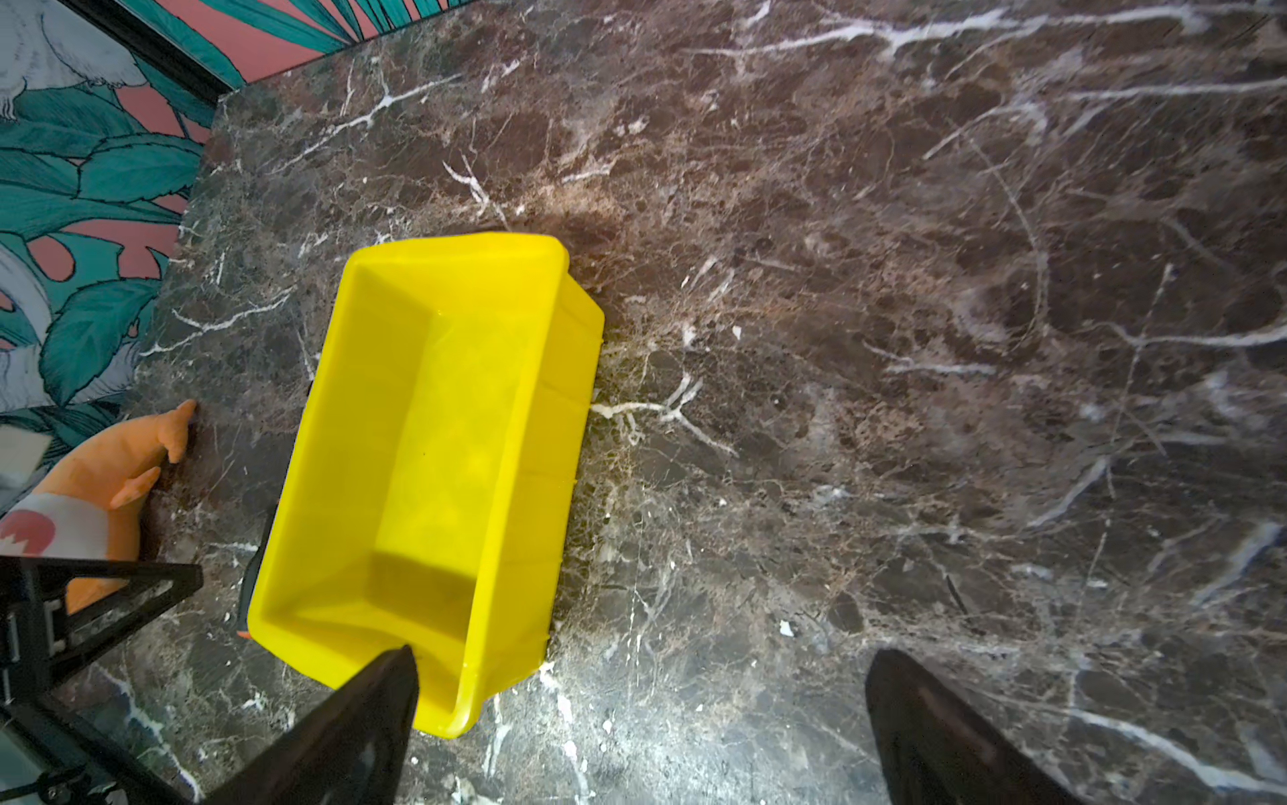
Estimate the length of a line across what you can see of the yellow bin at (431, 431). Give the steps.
True size ≈ 17.7 cm
Edge pixels: (298, 432), (569, 508)
Size in the image = √((569 − 298)² + (508 − 432)²) = 281 px
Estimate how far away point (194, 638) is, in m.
0.408
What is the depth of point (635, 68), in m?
0.339
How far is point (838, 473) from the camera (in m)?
0.234
